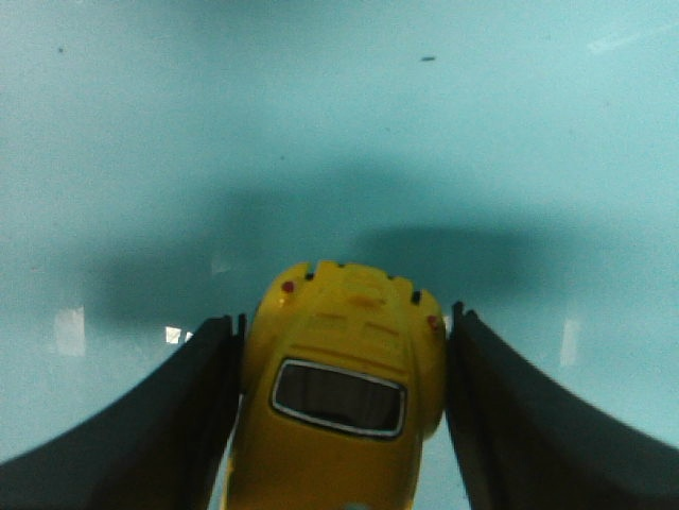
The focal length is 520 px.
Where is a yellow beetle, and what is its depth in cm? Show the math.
Location: (345, 358)
Edge pixels: (242, 379), (442, 408)
Span in the image = √((442 - 242)² + (408 - 379)²) = 202 px
Actual span ≈ 4.2 cm
Depth = focal length × actual span / span in the image = 520 × 4.2 / 202 = 10.8 cm
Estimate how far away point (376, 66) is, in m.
0.147
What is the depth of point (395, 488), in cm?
9.5
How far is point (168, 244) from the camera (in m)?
0.149
